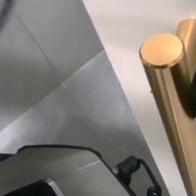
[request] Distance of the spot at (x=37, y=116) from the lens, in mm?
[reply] 1063 mm.
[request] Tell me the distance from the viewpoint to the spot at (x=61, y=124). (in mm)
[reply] 1016 mm.
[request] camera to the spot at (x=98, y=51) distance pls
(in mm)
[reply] 1031 mm.
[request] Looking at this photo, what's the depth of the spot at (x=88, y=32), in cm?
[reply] 94.9 cm.
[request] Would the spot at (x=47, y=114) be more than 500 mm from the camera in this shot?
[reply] Yes.
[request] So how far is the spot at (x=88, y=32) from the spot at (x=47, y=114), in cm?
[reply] 29.2 cm.
